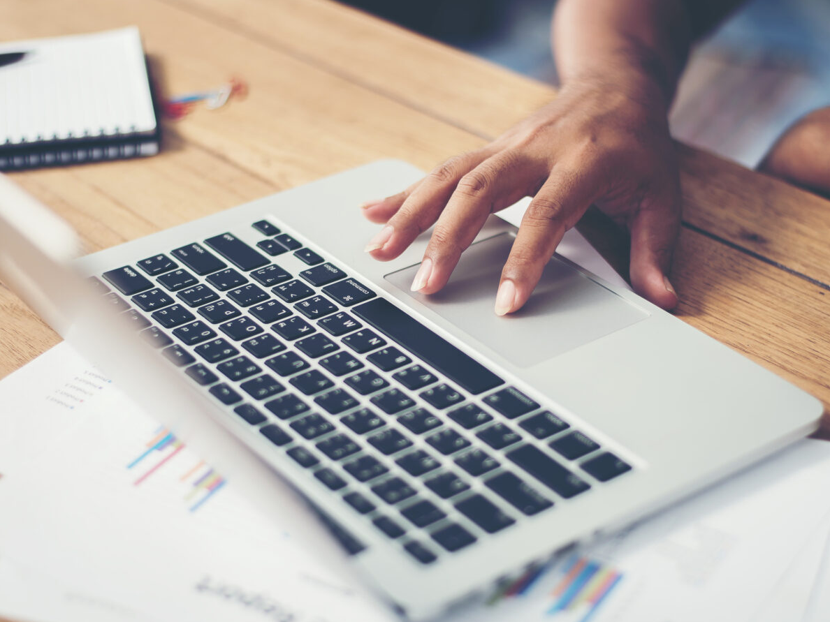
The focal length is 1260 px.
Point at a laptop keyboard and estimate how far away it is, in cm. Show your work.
Location: (358, 391)
Endpoints: (130, 263), (555, 503)
Span in the image = √((555 − 130)² + (503 − 263)²) = 488 px
Real span ≈ 21.8 cm
Depth = focal length × real span ÷ span in the image = 1260 × 21.8 ÷ 488 = 56.3 cm
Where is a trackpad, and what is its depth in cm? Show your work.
Location: (537, 320)
Endpoints: (385, 277), (643, 317)
Span in the image = √((643 − 385)² + (317 − 277)²) = 261 px
Real span ≈ 13.0 cm
Depth = focal length × real span ÷ span in the image = 1260 × 13.0 ÷ 261 = 62.8 cm
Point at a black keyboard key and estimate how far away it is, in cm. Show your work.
Location: (427, 345)
Endpoints: (361, 303), (497, 386)
Span in the image = √((497 − 361)² + (386 − 303)²) = 159 px
Real span ≈ 7.5 cm
Depth = focal length × real span ÷ span in the image = 1260 × 7.5 ÷ 159 = 59.4 cm
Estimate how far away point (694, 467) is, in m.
0.534
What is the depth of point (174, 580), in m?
0.507
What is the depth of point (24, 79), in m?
0.828
